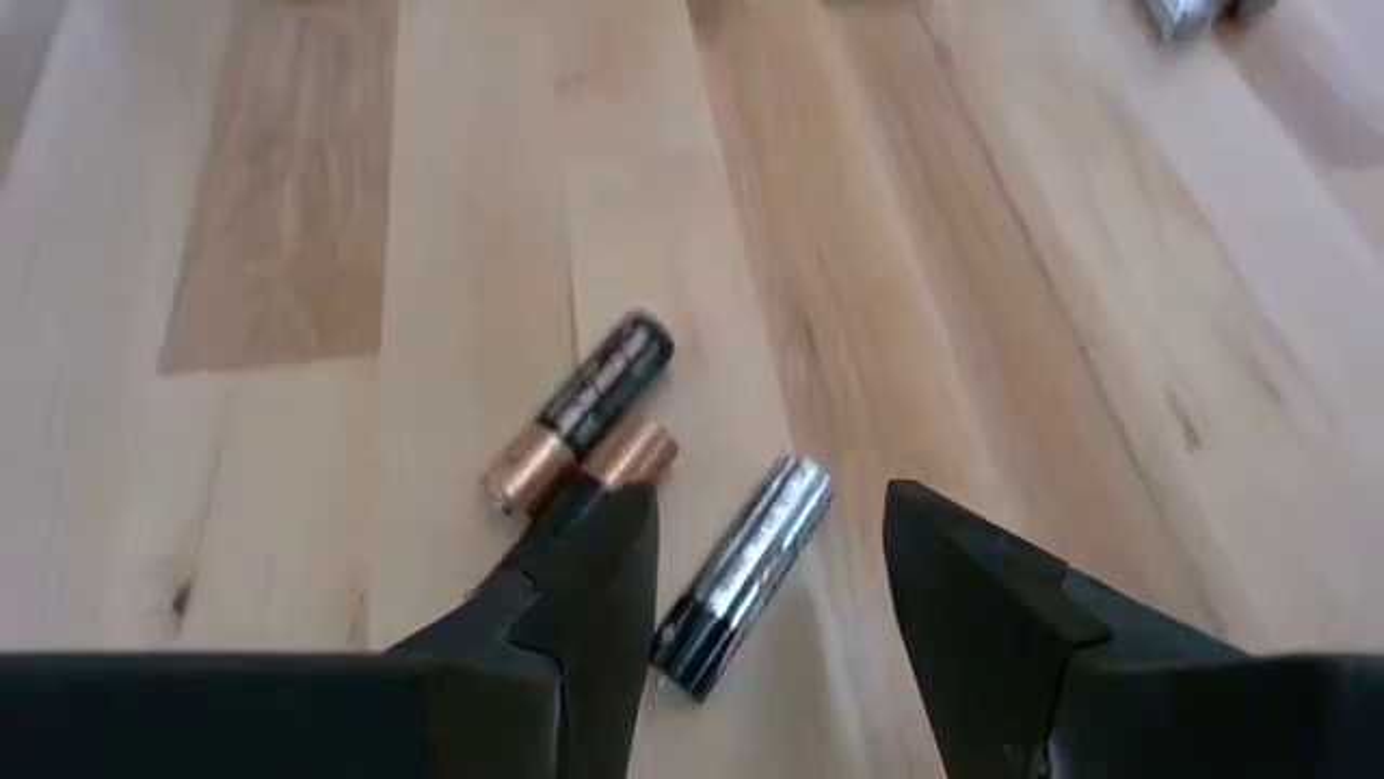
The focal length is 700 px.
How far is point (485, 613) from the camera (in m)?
0.065
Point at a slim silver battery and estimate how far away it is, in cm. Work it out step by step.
Position in the image: (714, 615)
Opposite edges: (671, 679), (815, 463)
Apparent span = √((815 - 671)² + (679 - 463)²) = 260 px
True span ≈ 4.9 cm
Distance from the camera = focal length × true span / apparent span = 700 × 4.9 / 260 = 13.2 cm
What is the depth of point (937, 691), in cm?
8.6
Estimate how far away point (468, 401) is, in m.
0.149
